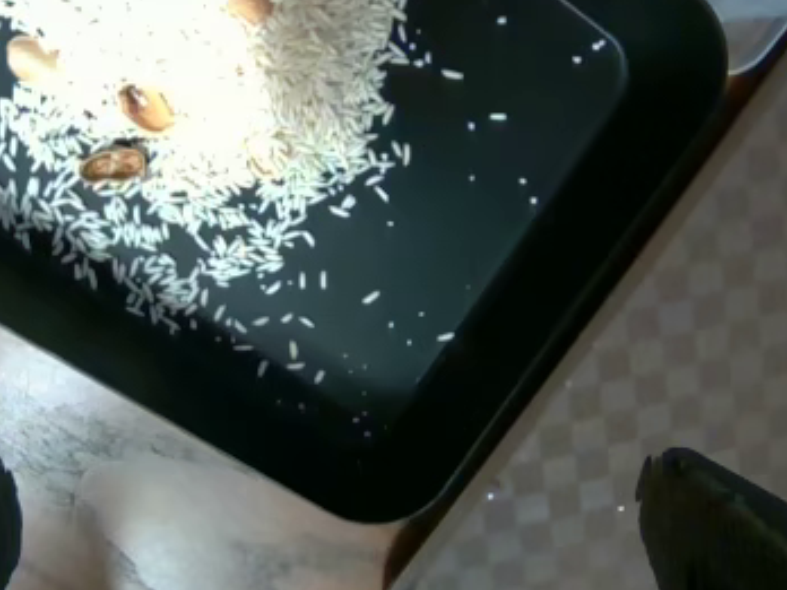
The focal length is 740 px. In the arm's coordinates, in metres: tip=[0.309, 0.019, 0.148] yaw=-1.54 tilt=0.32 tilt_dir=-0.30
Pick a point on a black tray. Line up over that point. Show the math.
Black tray: pixel (487, 261)
Spot straight below the gripper: (270, 262)
Error right in the image ≈ 0.075 m
Error up in the image ≈ 0.001 m
Image right, in the arm's axes = (cos(yaw), sin(yaw)) = (cos(-1.54), sin(-1.54)) = (0.031, -1.000)
Image up, in the arm's axes = (-sin(yaw), cos(yaw)) = (1.000, 0.031)
Move = error right · image right + error up · image up = 0.075 · (0.031, -1.000) + 0.001 · (1.000, 0.031) = (0.003, -0.075) m
Goal = tip + move = (0.309, 0.019) + (0.003, -0.075) = (0.312, -0.056) m
Distance to move = √(0.003² + (-0.075)²) = 0.075 m
Already lined up (within 0.02 m)? 0.075 ≥ 0.02, so no
